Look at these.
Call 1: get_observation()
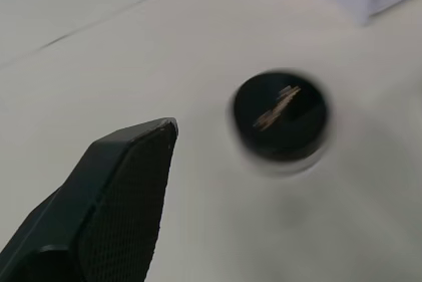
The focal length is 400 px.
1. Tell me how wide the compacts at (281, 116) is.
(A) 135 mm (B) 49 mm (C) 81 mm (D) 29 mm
(B)
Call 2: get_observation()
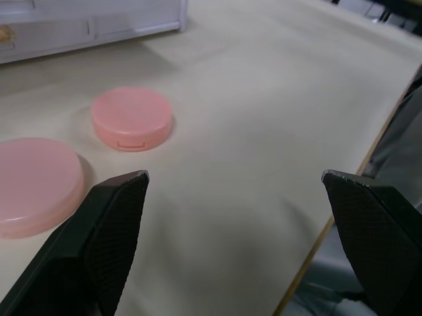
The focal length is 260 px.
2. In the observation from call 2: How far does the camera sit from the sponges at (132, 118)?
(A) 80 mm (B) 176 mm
(B)
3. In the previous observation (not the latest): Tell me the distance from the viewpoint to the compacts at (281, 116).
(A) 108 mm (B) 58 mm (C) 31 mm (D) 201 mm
(D)
